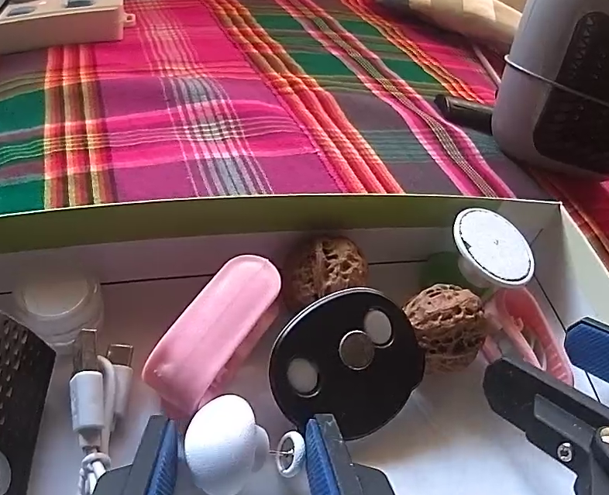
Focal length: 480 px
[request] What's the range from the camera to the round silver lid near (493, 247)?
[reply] 158 millimetres
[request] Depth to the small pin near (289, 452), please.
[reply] 119 millimetres
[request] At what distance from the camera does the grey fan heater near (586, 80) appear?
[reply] 227 millimetres
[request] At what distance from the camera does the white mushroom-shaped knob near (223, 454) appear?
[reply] 101 millimetres
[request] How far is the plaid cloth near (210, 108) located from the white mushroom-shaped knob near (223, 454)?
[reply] 180 millimetres
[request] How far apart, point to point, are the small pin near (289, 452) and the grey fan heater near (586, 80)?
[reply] 249 millimetres
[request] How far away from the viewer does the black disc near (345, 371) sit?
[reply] 128 millimetres
